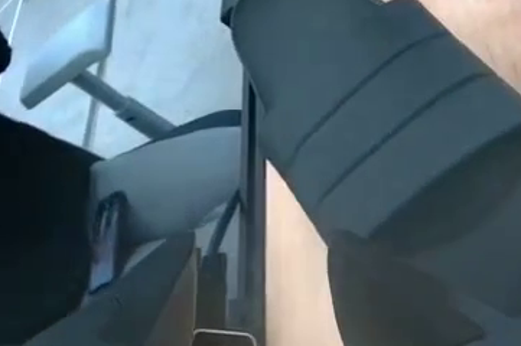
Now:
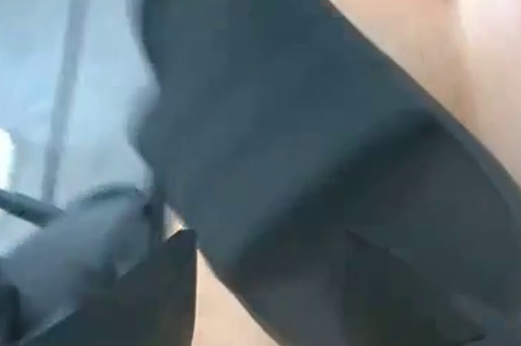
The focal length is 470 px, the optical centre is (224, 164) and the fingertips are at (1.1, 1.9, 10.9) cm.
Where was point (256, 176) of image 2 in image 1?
[383, 171]
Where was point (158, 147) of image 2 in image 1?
[278, 143]
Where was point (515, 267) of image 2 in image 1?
out of view
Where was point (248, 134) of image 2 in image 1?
[374, 137]
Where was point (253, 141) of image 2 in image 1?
[379, 142]
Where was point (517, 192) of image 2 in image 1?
out of view
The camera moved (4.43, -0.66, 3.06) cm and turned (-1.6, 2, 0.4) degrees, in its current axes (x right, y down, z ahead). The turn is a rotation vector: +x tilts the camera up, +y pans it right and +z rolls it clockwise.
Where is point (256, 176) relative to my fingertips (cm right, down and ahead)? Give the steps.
In image 1: (383, 171)
Lens distortion: small
Without the rotation = (383, 171) rotated by (1.6, -2, -0.4) degrees = (365, 157)
Disparity in x = 365 - 256 = 109 px
Pixels from centre = 365 - 224 = 141 px
Depth = (focal length × move right - pixels from centre × move ahead) / disparity = (470 × 4.43 - 141 × 3.06) / 109 = (2082.1 - 431.46) / 109 = 1650.64 / 109 = 15.1 cm
Right of the camera = (x - centre x) × depth / focal length = (256 - 224) × 15.1 / 470 = 1.0 cm
Down from the camera = (y - centre y) × depth / focal length = (176 - 164) × 15.1 / 470 = 0.4 cm
From the fingertips = (right, down, depth) - fingertips = (1.0, 0.4, 15.1) - (1.1, 1.9, 10.9) = (-0.1, -1.5, 4.2) cm
Would closing now pinch that exact spot? no
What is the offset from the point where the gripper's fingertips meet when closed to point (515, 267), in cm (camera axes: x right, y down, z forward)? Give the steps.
In image 1: out of view, so can't triangulate
Estimated depth ≈ 11.6 cm
Right of the camera = (x - centre x) × depth / focal length = (515 - 224) × 11.6 / 470 = 7.2 cm
Down from the camera = (y - centre y) × depth / focal length = (267 - 164) × 11.6 / 470 = 2.5 cm
From the fingertips = (right, down, depth) - fingertips = (7.2, 2.5, 11.6) - (1.1, 1.9, 10.9) = (6.1, 0.6, 0.7) cm
Would closing now pinch that exact spot? no
